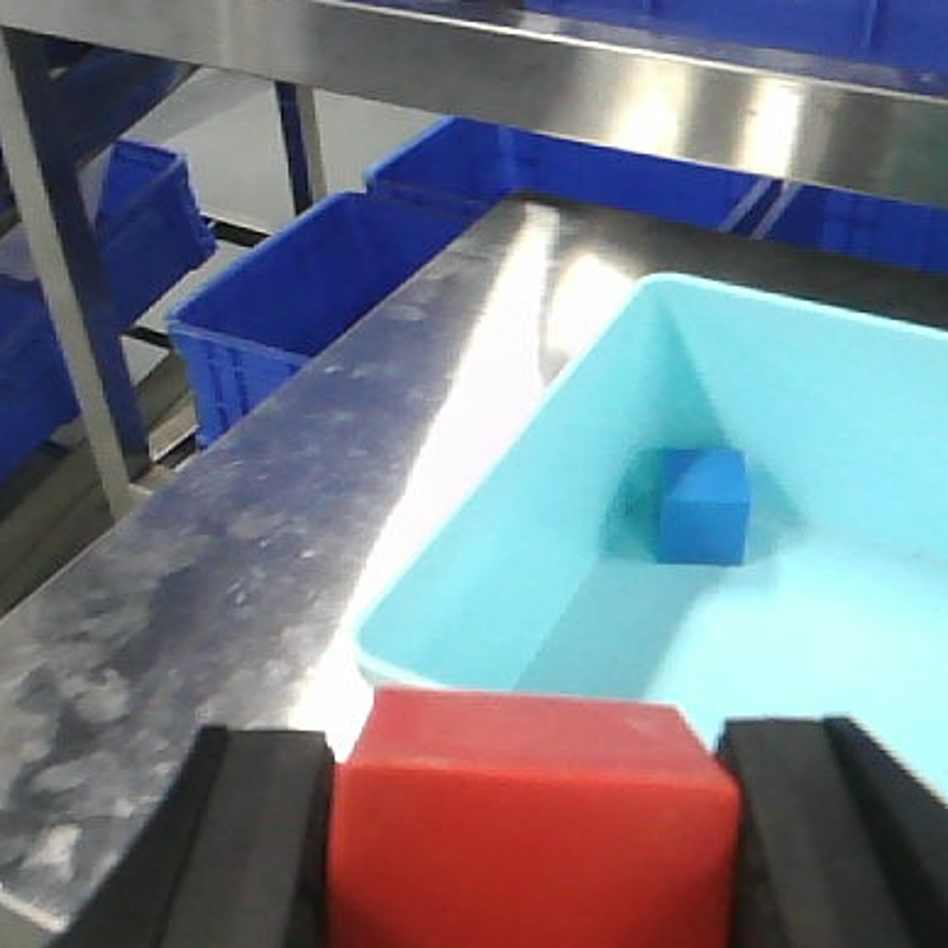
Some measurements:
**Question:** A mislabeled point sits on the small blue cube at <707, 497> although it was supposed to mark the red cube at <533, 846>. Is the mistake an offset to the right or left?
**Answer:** Right.

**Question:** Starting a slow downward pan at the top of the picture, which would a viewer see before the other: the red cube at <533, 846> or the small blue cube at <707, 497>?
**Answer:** The small blue cube.

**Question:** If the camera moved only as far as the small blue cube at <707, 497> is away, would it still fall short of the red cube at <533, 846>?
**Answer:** No.

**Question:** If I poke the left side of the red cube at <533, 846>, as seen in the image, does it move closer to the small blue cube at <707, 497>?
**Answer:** Yes.

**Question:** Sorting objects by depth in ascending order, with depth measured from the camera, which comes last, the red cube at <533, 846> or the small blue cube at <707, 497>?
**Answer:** The small blue cube.

